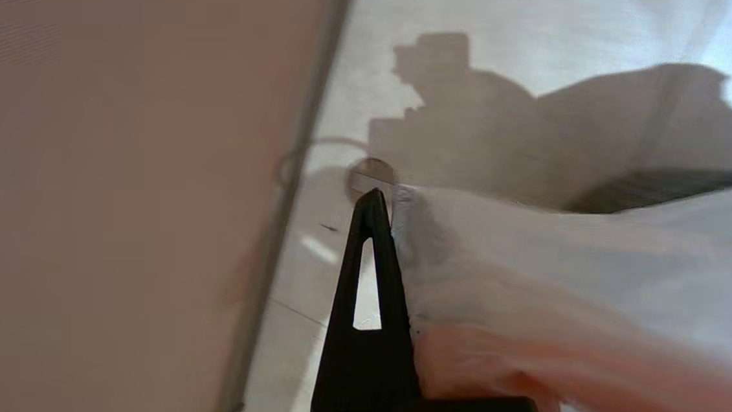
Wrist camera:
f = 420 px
Question: What's the camera depth reading for the surface at (241, 376)?
Answer: Around 53.3 centimeters.

Question: Distance of the surface at (28, 92) from the lens?
Answer: The camera is 17.0 centimeters from the surface at (28, 92).

Question: If you stretched a string from the surface at (28, 92) straight to the surface at (360, 72), how long would it be?
Answer: That's roughly 27.2 centimeters.

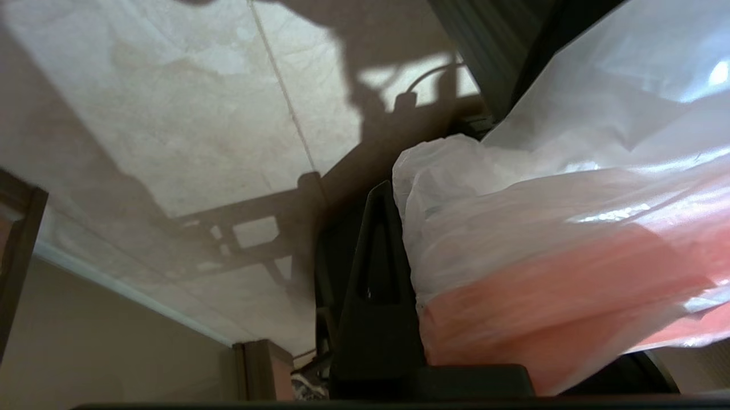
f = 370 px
Question: What's the camera depth reading for the surface at (304, 145)?
Answer: Around 46.1 centimeters.

Question: Distance of the surface at (194, 56) from the lens?
Answer: The camera is 33.5 centimeters from the surface at (194, 56).

Question: If you stretched a string from the surface at (304, 145) straight to the surface at (233, 298), how long would it be?
Answer: That's roughly 42.8 centimeters.

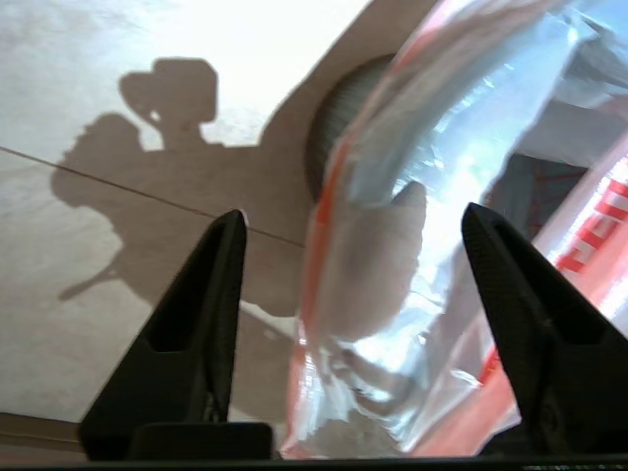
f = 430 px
Question: What's the camera depth reading for the surface at (35, 188)?
Answer: Around 35.6 centimeters.

Question: Distance of the surface at (282, 329) from the lens?
Answer: The camera is 50.7 centimeters from the surface at (282, 329).

Question: If you stretched a string from the surface at (267, 284) straight to the surface at (282, 329), how long would it be?
Answer: That's roughly 6.7 centimeters.

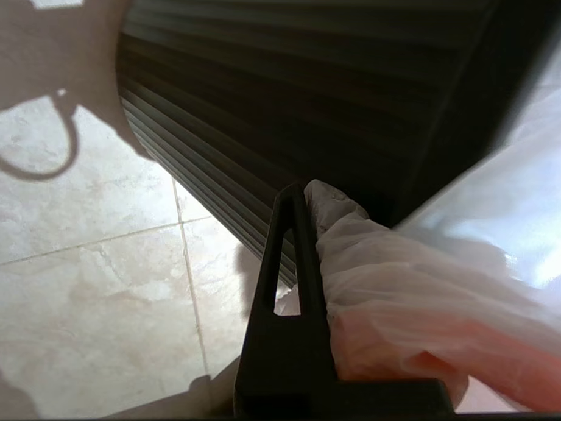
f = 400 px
Question: What's the camera depth reading for the surface at (140, 262)?
Answer: Around 44.5 centimeters.

Question: Distance of the surface at (25, 75) from the lens?
Answer: The camera is 31.1 centimeters from the surface at (25, 75).

Question: If you stretched a string from the surface at (25, 75) straight to the surface at (199, 215), how long would it be?
Answer: That's roughly 21.1 centimeters.

